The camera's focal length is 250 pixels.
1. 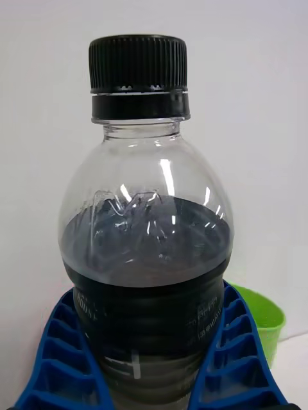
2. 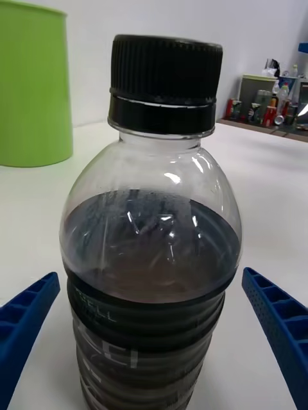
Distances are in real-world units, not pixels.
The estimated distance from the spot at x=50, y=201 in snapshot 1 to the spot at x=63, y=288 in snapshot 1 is 14 centimeters.
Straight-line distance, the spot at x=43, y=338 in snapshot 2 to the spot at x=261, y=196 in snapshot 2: 34 centimeters.
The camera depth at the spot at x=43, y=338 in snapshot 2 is 18 centimeters.
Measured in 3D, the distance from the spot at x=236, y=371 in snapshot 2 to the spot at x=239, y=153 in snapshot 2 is 49 centimeters.
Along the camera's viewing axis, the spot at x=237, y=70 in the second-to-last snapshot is 45 centimeters out.
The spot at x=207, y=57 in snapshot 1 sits 42 centimeters from the camera.
